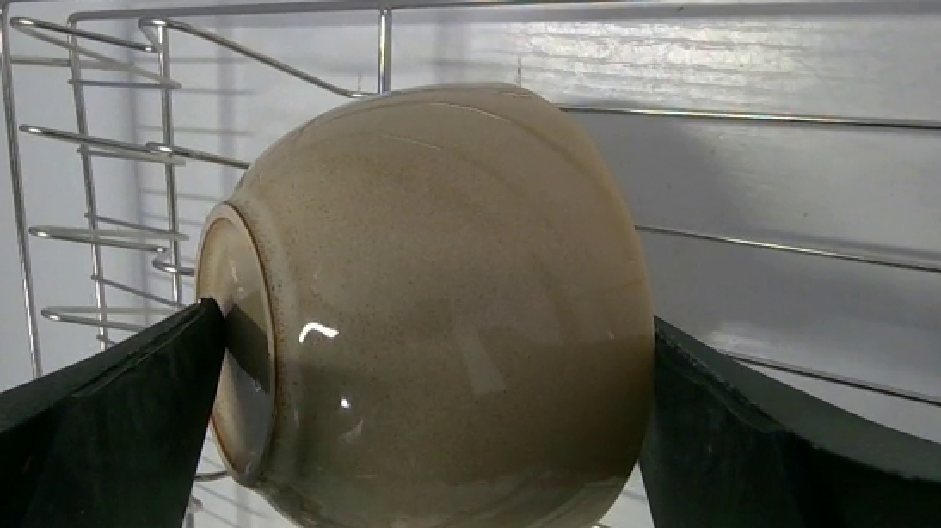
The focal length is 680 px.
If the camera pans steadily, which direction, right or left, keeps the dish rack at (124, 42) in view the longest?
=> Left
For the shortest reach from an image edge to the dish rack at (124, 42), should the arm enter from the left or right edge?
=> Left
